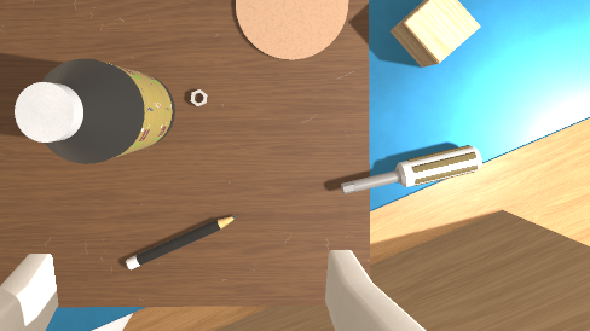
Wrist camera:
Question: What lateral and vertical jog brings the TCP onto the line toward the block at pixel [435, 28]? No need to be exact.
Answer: Right: 7 inches, up: 2 inches

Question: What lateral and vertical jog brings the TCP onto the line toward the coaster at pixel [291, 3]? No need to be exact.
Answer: Right: 3 inches, up: 3 inches

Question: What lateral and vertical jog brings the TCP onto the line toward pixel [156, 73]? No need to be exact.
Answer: Left: 2 inches, up: 0 inches

